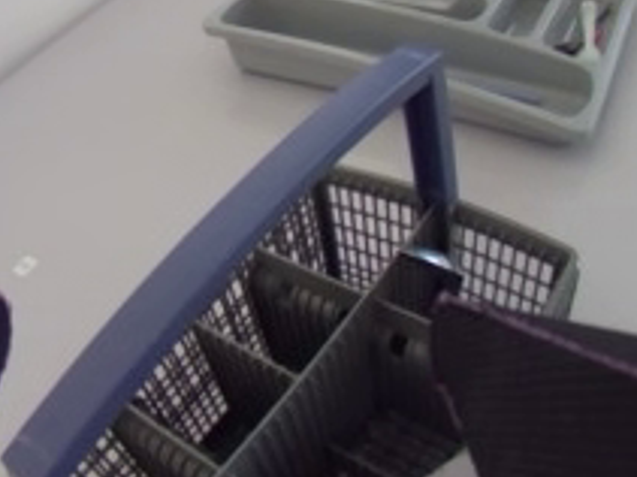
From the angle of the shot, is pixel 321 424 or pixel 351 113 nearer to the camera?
pixel 351 113

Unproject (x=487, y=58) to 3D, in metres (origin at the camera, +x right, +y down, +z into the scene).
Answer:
(0.149, -0.151, 0.564)

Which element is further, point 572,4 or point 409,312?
point 572,4

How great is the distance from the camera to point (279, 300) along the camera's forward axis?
344 mm

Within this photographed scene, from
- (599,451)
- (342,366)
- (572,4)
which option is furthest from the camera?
(572,4)

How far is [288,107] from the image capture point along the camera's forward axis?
0.592 metres

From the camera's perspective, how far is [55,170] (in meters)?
0.578

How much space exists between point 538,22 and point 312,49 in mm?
203

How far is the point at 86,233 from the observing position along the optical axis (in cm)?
51.6

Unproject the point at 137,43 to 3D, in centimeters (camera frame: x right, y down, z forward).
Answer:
(-19.8, -21.5, 71.5)

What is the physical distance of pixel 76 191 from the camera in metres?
0.554

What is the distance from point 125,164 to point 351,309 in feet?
1.066

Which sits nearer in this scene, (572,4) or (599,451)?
(599,451)

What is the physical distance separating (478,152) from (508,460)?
1.475ft

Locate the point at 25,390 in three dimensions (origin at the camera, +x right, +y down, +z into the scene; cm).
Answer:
(-19.1, 10.6, 41.9)

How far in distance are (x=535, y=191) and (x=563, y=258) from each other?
19.6cm

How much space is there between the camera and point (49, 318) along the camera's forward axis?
0.460m

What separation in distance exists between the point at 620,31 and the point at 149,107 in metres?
0.445

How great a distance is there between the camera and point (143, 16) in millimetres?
761

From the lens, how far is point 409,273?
30.9cm

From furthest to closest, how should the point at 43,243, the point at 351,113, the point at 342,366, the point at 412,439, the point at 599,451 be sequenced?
1. the point at 43,243
2. the point at 412,439
3. the point at 342,366
4. the point at 351,113
5. the point at 599,451

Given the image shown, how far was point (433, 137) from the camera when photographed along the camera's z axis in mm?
283

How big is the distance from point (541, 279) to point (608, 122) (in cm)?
26.5
